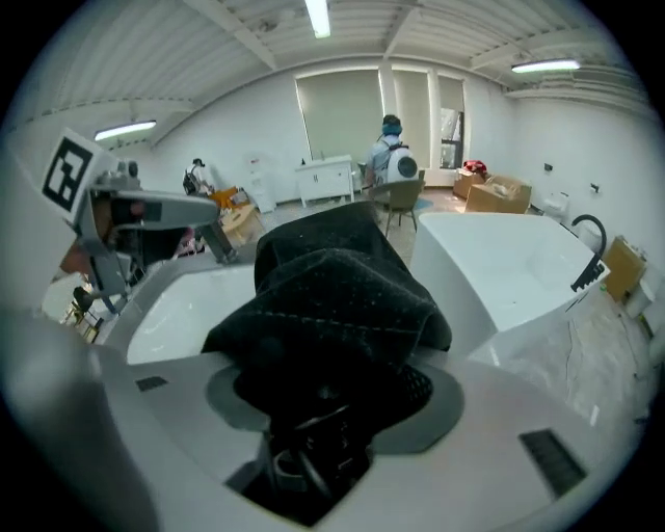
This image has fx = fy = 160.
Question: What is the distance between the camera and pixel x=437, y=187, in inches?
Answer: 118.5 inches

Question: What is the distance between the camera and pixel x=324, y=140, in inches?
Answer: 102.5 inches

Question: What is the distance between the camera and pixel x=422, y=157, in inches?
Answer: 106.7 inches

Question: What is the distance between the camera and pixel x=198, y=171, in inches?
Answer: 105.4 inches

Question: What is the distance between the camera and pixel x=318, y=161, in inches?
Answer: 102.4 inches

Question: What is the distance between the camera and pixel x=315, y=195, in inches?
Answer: 110.9 inches

